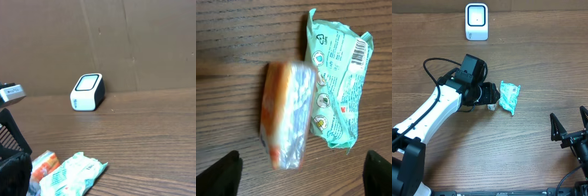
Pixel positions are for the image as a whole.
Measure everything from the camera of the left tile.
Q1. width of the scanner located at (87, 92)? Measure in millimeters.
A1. About 119 millimeters.

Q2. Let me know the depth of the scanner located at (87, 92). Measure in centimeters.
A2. About 56.8 centimeters.

